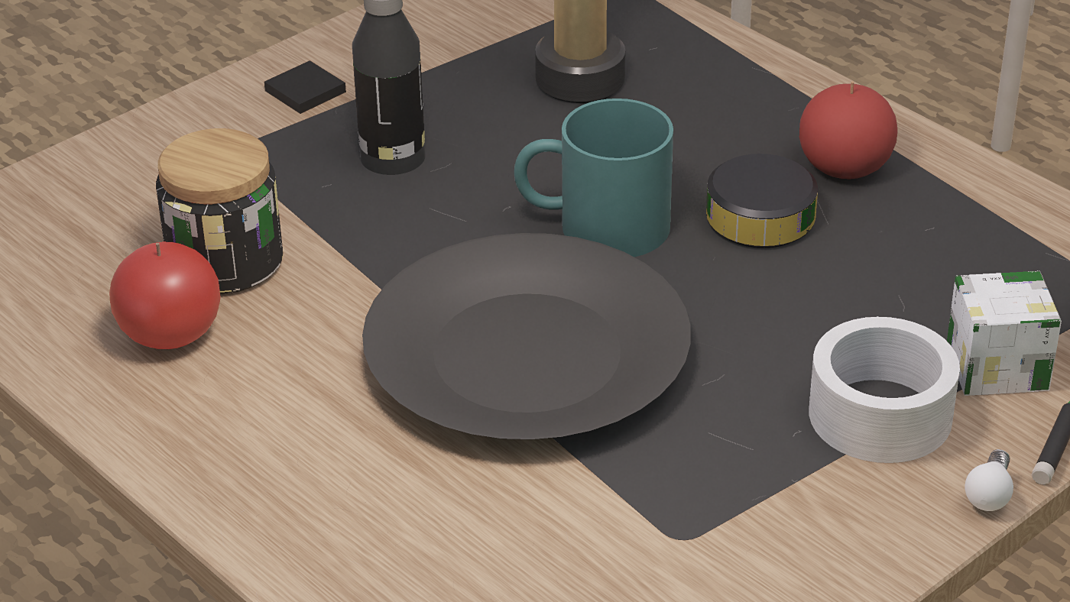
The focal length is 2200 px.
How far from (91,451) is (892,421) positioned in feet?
1.79

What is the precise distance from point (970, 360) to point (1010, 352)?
28mm

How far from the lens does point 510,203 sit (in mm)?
1739

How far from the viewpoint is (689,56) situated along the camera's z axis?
6.258ft

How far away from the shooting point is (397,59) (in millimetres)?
1707

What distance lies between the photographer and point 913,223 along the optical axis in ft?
5.61

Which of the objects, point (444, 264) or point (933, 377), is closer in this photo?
point (933, 377)

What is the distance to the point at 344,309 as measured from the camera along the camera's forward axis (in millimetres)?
1635

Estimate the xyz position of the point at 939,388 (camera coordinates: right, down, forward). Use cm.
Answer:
(27.2, 5.9, 148.1)

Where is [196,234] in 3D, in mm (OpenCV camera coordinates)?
(-248, -48, 1613)

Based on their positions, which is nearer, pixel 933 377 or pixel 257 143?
pixel 933 377

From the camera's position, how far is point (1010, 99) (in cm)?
305.0

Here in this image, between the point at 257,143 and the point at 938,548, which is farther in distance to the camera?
the point at 257,143

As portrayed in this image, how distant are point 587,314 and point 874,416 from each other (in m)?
0.25

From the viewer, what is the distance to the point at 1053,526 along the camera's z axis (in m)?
2.51

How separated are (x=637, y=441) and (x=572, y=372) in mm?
83

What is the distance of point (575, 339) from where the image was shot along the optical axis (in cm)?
159.7

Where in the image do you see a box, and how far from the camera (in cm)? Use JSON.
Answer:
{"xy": [1003, 332], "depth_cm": 151.4}
